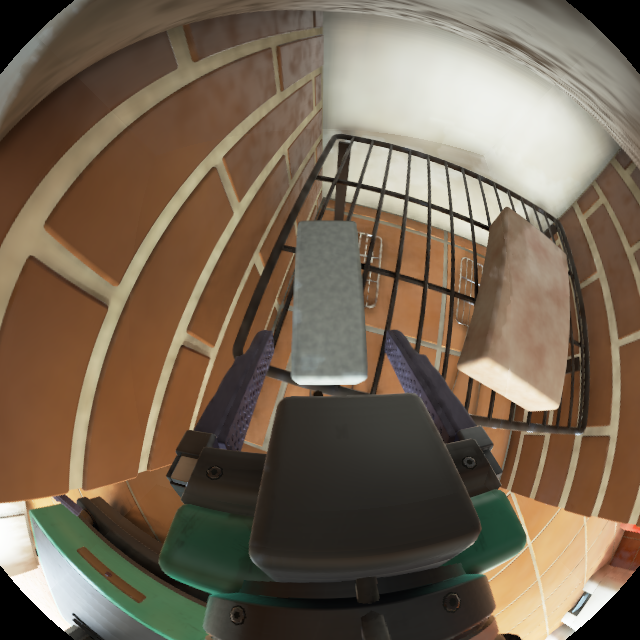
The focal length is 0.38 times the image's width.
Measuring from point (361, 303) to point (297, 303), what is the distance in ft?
0.145

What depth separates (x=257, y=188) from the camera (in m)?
0.217

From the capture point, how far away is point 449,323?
20.4cm

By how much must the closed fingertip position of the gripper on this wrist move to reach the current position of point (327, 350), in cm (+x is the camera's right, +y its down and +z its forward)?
(-0.2, 0.5, -1.3)

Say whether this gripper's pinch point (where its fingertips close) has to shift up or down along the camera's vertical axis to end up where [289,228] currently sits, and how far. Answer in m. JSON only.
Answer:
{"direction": "up", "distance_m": 0.110}

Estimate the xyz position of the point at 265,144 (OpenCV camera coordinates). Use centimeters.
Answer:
(-5.4, -17.4, 19.3)

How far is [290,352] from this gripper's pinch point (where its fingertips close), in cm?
24.0

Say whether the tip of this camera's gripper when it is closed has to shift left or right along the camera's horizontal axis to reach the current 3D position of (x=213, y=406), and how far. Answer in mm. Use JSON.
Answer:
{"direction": "left", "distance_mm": 50}

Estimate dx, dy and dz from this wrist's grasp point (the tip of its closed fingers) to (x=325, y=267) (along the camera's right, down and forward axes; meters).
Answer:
(-0.003, -0.053, 0.007)

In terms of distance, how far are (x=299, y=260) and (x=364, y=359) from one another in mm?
86

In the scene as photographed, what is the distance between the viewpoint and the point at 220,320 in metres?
0.221

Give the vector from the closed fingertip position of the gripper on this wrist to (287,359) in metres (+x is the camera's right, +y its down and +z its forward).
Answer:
(-0.060, 0.050, 0.226)

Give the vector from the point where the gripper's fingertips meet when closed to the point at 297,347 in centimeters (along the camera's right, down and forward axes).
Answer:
(-2.2, 0.3, -1.2)

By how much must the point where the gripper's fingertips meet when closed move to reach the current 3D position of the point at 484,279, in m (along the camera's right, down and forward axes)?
(0.159, -0.056, 0.036)

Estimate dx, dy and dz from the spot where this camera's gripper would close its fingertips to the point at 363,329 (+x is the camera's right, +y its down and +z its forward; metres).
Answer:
(0.022, -0.008, -0.008)

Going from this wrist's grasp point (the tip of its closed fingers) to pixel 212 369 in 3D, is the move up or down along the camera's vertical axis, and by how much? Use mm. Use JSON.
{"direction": "down", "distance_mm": 37}

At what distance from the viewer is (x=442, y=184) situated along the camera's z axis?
1.255 ft

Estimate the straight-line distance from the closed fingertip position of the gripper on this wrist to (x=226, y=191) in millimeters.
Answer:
145

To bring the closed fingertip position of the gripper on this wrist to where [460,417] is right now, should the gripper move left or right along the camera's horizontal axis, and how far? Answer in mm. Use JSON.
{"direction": "right", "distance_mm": 48}

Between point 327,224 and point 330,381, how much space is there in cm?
12.3
